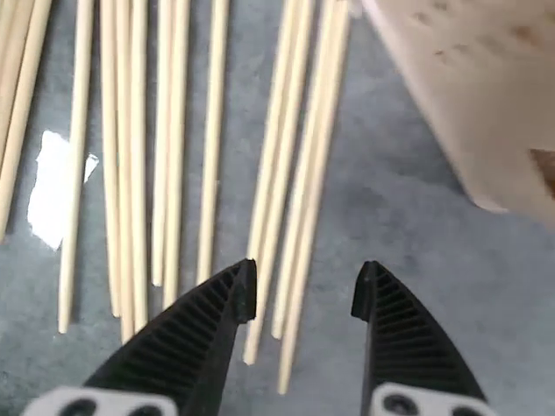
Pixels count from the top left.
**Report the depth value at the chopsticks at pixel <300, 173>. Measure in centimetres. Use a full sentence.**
Measured from the camera, the chopsticks at pixel <300, 173> is 18.5 centimetres away.

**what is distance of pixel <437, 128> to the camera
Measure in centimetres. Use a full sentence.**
The camera is separated from pixel <437, 128> by 18.3 centimetres.

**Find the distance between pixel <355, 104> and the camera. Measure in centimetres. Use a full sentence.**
Pixel <355, 104> sits 18.2 centimetres from the camera.

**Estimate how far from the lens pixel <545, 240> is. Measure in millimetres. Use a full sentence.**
Looking through the camera, pixel <545, 240> is about 202 millimetres away.

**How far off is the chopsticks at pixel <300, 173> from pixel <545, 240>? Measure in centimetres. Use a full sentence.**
The actual distance between pixel <545, 240> and the chopsticks at pixel <300, 173> is close to 13.3 centimetres.

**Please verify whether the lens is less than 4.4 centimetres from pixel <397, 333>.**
No

